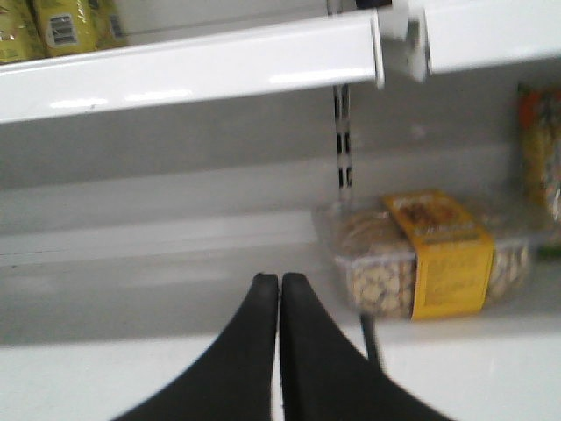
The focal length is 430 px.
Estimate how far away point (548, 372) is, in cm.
38.3
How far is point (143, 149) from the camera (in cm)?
63.2
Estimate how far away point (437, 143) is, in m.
0.603
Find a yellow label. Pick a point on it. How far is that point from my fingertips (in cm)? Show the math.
Where the fingertips would meet: pixel (282, 303), depth ~ 12.0 cm
Yellow label: pixel (454, 247), depth ~ 41.9 cm
Ahead = object depth - fingertip depth = 41.9 - 12.0 = 29.9 cm
Right of the fingertips ~ 16.5 cm
Down from the fingertips ~ 2.0 cm
Straight-line distance = sqrt(ahead**2 + right**2 + down**2) = sqrt(29.9**2 + 16.5**2 + 2.0**2) = 34.2 cm
